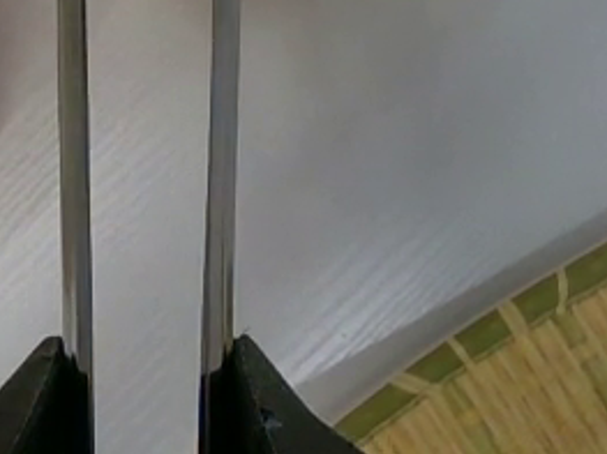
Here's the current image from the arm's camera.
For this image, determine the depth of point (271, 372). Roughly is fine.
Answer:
roughly 5 inches
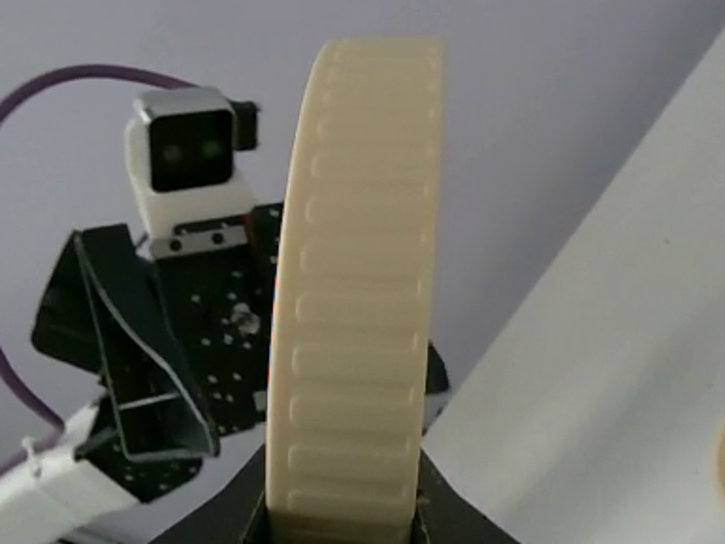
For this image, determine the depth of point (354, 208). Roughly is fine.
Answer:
roughly 4 inches
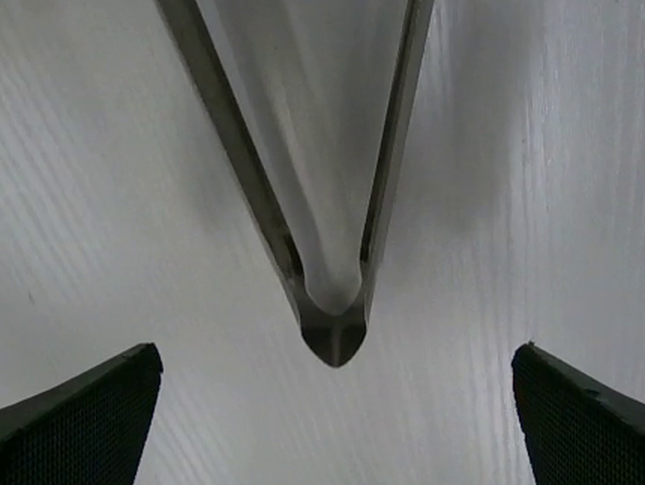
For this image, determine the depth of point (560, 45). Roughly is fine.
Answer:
roughly 6 inches
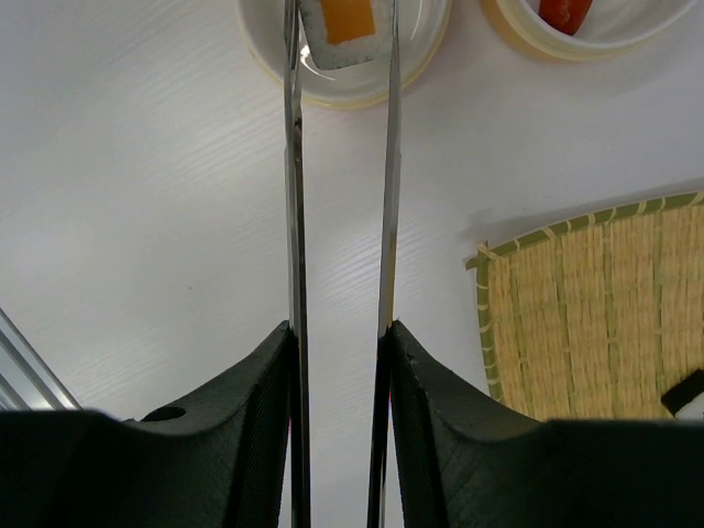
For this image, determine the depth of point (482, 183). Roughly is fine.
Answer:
roughly 12 inches
